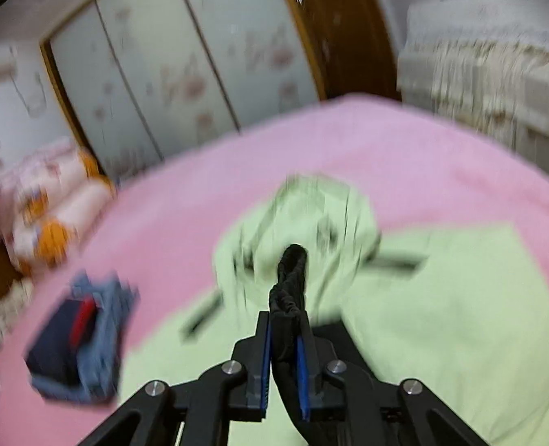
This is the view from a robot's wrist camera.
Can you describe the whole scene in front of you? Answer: You are looking over a bed with a pink cover, with a pale green hooded garment spread out on it and a folded dark blue bundle to the left. Behind the bed are pale cabinet doors with faint floral patterns and a brown wooden panel. Your black gripper is at the bottom of the view, with dark material at its center.
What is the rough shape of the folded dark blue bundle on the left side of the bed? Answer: Roughly rectangular
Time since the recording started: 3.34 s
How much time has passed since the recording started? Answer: 3.34 s
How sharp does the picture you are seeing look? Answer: The background looks blurry and smeared, while the gripper at the bottom is sharper.
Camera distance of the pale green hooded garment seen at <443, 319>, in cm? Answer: Estimated at 20.0 cm.
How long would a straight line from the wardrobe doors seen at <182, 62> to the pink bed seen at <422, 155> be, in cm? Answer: Estimated: 184.2 cm.
